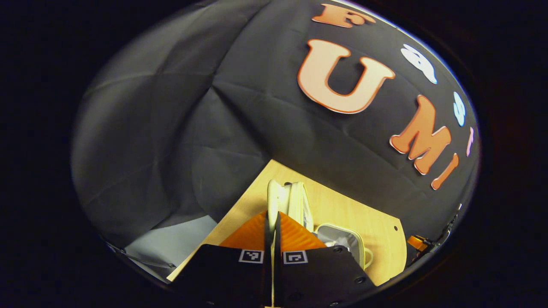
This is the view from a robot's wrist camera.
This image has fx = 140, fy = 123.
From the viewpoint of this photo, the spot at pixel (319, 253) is 6 cm away.
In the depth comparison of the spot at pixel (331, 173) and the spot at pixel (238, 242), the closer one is the spot at pixel (238, 242).
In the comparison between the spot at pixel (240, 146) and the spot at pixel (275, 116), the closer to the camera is the spot at pixel (275, 116).
